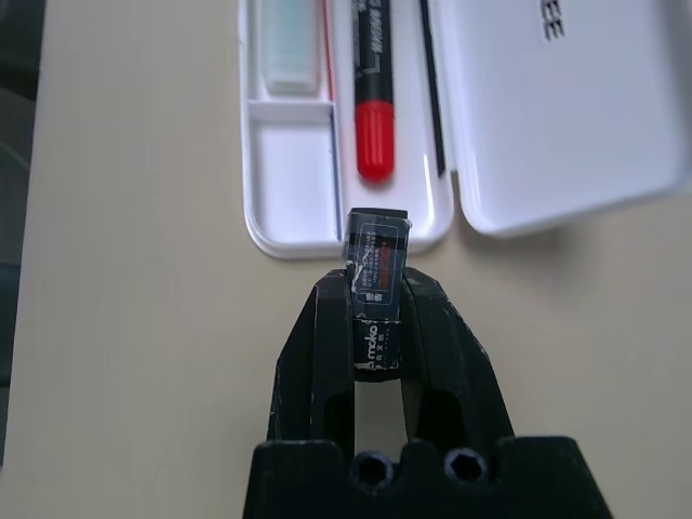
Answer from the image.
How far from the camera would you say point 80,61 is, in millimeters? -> The camera is 177 millimeters from point 80,61.
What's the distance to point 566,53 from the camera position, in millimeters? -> Close to 154 millimeters.
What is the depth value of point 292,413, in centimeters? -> That's 7.7 centimeters.
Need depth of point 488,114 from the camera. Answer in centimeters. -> It's about 18.0 centimeters away.
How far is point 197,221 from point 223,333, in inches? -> The distance is about 1.9 inches.
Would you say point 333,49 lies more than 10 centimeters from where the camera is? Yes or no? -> yes
